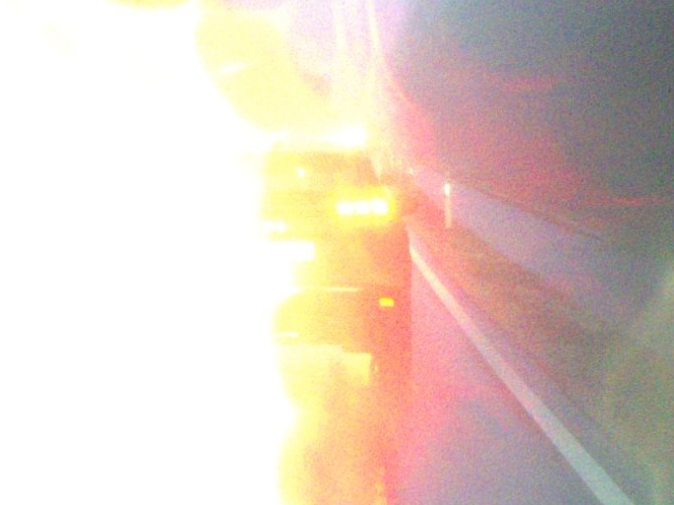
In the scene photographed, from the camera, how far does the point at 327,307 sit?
20.9 metres

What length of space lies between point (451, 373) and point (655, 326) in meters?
5.89

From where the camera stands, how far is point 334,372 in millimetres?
20905

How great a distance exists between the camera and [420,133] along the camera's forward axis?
21017 mm

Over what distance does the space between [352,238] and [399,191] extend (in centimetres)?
39

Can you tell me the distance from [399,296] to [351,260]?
0.37 meters

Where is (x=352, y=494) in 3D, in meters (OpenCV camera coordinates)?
(0.09, 1.44, 20.89)

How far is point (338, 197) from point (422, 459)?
1.66m

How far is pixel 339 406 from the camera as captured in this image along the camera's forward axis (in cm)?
2110

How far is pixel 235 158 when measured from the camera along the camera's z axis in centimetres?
2087

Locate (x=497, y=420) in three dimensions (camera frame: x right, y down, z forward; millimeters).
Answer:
(967, 1005, 21020)

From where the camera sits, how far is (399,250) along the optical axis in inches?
824

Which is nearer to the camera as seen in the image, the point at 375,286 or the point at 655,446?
the point at 655,446

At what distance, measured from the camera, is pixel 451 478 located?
20846 millimetres

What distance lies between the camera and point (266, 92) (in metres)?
21.1

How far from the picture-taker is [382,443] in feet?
68.8

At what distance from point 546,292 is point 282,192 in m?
1.69

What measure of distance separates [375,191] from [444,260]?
1.91 ft

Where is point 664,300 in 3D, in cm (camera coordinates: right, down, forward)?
(138, 20, 1470)

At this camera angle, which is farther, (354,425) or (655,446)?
(354,425)
